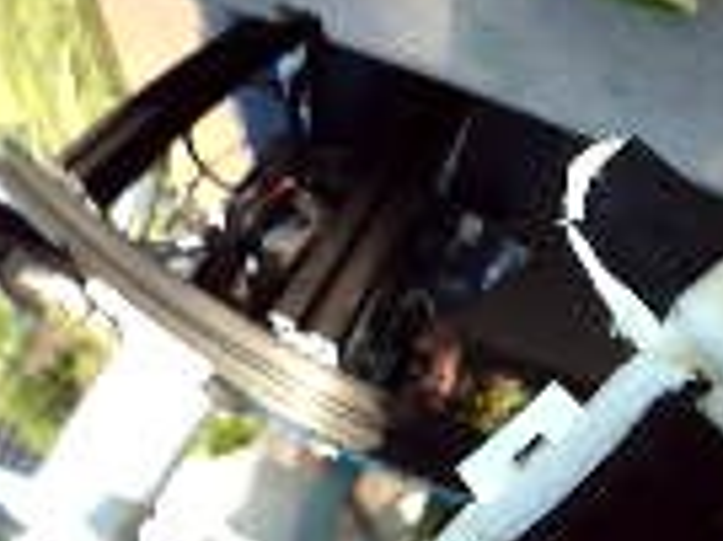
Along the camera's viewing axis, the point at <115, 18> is 123.1 centimetres out.
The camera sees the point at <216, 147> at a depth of 156.8 centimetres.
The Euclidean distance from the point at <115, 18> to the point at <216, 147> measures 64.1 centimetres.
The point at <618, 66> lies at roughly 16.9 centimetres from the camera.
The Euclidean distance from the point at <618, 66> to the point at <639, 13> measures 3.4 centimetres.
